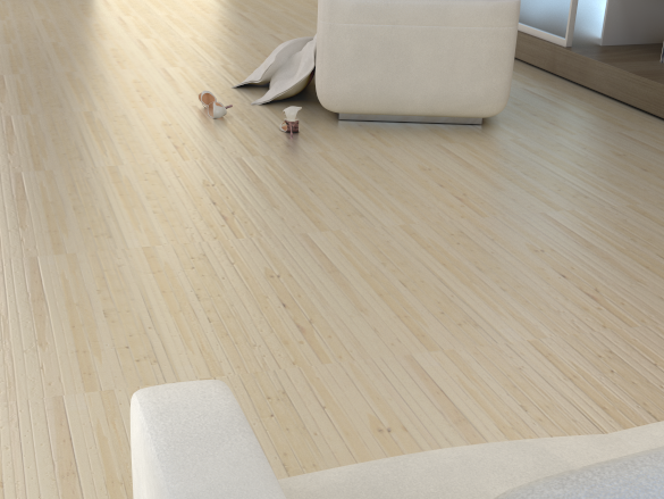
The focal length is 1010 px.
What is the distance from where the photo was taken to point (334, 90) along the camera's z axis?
15.3 feet

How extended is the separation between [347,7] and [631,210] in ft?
5.14

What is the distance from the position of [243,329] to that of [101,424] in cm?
59

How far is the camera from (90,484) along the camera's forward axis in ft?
6.67

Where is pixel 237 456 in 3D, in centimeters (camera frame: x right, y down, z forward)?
(-11, 24, 116)

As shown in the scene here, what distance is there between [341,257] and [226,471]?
2128mm

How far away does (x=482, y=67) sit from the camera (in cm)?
461

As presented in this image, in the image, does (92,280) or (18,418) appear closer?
(18,418)

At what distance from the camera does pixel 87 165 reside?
403cm

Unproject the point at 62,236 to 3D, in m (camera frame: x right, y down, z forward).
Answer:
(-0.90, -0.04, 3.30)

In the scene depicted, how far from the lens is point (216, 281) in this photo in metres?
3.02

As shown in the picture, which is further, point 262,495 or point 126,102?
point 126,102

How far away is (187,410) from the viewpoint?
1.25 meters

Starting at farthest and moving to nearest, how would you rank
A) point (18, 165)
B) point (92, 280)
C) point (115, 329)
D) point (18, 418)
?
point (18, 165), point (92, 280), point (115, 329), point (18, 418)

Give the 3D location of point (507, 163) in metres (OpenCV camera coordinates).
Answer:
(0.72, -0.35, 4.26)

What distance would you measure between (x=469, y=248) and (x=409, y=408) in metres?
1.07

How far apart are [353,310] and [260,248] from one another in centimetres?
54

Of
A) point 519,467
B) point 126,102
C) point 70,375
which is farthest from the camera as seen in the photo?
point 126,102

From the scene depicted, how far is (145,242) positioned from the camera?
3289mm

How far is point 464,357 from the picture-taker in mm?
2641

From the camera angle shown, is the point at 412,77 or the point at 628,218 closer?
the point at 628,218

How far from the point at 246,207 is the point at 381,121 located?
4.53ft

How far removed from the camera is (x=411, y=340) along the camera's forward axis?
2.72 meters
